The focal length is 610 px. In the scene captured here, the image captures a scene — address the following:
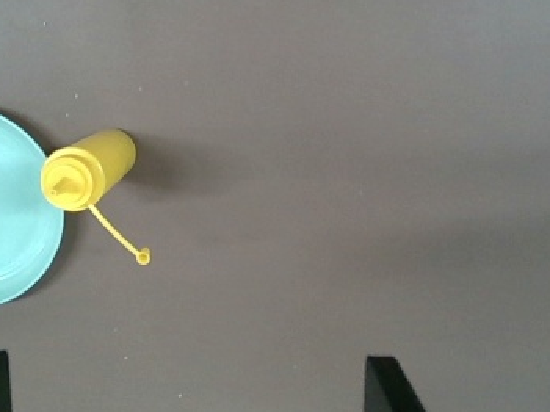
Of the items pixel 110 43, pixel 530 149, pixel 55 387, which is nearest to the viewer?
pixel 110 43

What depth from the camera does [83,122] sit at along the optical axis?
558 mm

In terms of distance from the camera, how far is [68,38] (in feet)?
1.762

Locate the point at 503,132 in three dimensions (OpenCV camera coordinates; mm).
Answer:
(214, -70, 581)

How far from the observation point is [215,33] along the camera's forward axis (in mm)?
543

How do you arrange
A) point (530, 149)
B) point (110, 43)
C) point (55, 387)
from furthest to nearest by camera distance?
point (55, 387) > point (530, 149) > point (110, 43)

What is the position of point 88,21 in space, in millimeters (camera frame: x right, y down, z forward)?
(-171, -170, 534)

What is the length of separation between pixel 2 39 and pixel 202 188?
0.233m

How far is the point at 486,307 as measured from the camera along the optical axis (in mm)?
624

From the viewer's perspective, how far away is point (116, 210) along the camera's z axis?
58.0cm

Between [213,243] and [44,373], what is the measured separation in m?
0.223

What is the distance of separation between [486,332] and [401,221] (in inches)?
5.71

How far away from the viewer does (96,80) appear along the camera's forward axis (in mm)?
548

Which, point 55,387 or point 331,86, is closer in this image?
point 331,86

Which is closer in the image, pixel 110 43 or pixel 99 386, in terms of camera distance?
pixel 110 43

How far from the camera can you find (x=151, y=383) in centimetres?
62.7

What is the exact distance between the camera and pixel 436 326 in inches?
24.64

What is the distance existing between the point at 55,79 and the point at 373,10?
0.987ft

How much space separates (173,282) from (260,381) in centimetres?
13.6

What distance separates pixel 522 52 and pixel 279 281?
0.313 m

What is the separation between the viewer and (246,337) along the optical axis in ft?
2.032

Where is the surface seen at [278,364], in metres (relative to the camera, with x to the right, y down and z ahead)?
(0.002, 0.158, 0.628)

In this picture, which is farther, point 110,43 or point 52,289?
point 52,289
